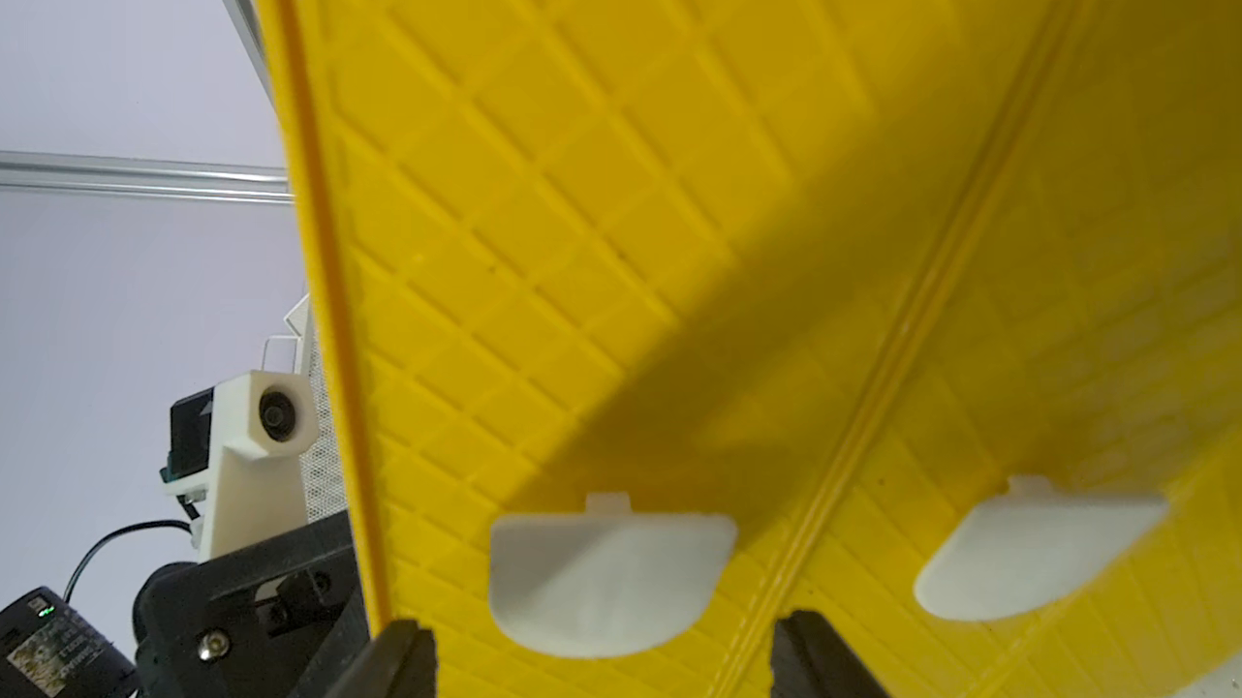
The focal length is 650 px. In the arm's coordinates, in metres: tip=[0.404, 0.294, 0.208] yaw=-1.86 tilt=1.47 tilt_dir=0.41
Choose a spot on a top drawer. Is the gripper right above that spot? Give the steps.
Top drawer: pixel (633, 163)
Where the gripper would land: (601, 649)
Error right in the image ~ 0.054 m
Error up in the image ~ 0.043 m
Image right, in the arm's axes = (cos(yaw), sin(yaw)) = (cos(-1.86), sin(-1.86)) = (-0.285, -0.958)
Image up, in the arm's axes = (-sin(yaw), cos(yaw)) = (0.958, -0.285)
Move = error right * image right + error up * image up = 0.054 * (-0.285, -0.958) + 0.043 * (0.958, -0.285) = (0.026, -0.064) m
New position = tip + move = (0.404, 0.294) + (0.026, -0.064) = (0.430, 0.230) m
Distance to move = sqrt(0.026**2 + (-0.064)**2) = 0.069 m
Lined up (within 0.02 m)? 0.069 >= 0.02, so no
